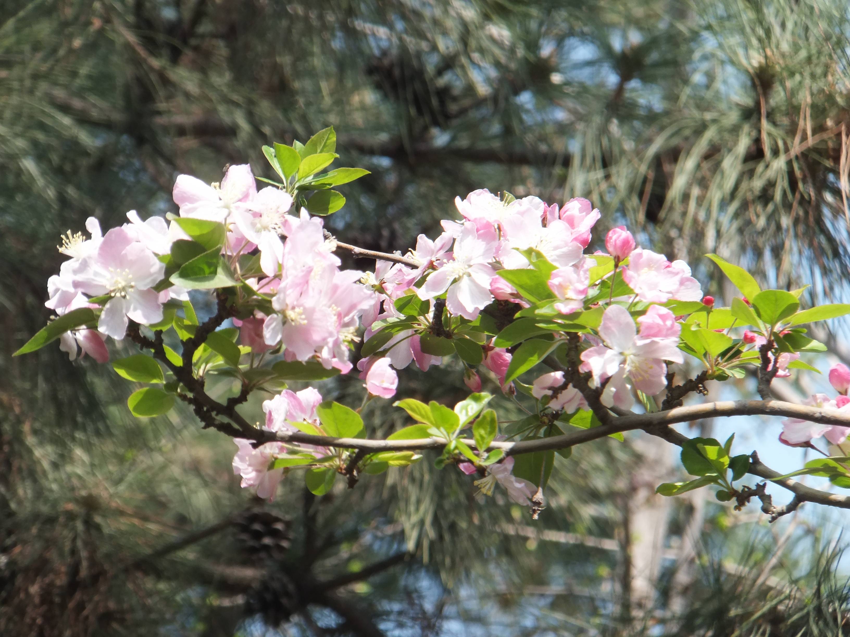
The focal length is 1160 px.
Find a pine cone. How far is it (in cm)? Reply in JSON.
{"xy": [263, 534], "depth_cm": 117.4}
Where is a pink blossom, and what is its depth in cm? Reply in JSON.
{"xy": [122, 282], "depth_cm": 43.8}
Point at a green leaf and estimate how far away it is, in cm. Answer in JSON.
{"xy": [58, 329], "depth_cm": 44.2}
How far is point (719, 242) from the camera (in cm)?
84.3
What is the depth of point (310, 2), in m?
1.072
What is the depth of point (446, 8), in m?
1.063
